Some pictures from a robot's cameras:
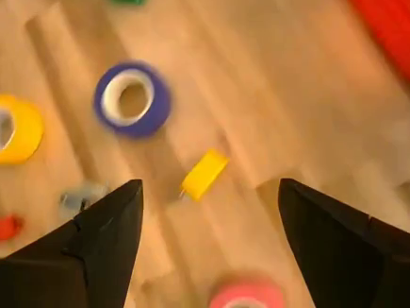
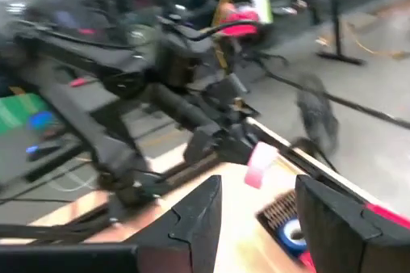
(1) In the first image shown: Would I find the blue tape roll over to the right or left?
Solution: left
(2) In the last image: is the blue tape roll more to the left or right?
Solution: right
